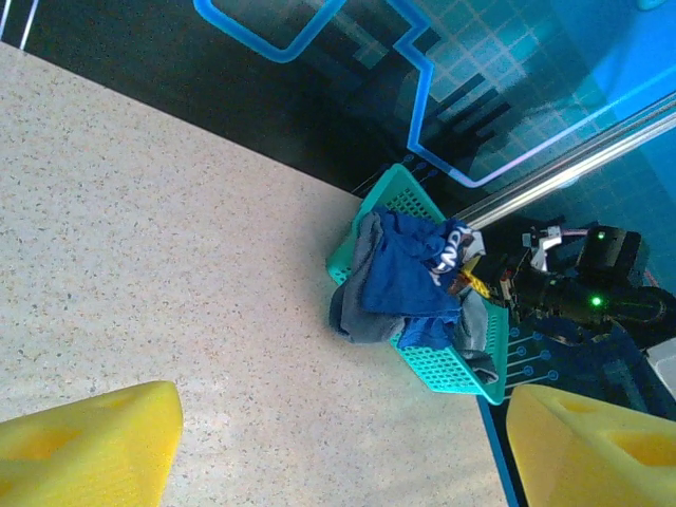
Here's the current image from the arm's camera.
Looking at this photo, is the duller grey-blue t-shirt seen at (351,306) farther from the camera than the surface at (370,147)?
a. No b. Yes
a. No
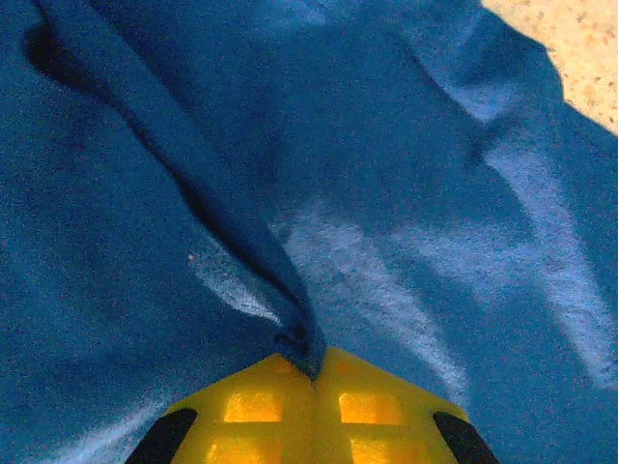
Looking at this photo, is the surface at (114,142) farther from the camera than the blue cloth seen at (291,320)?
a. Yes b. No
b. No
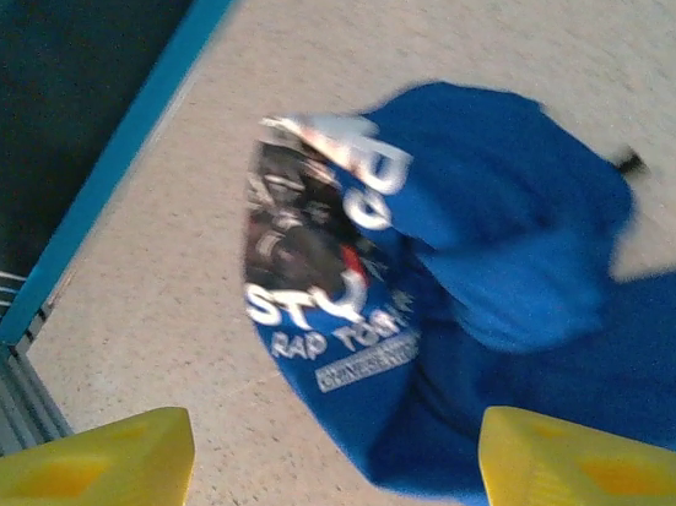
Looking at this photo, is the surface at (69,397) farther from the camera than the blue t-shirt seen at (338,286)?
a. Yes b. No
a. Yes
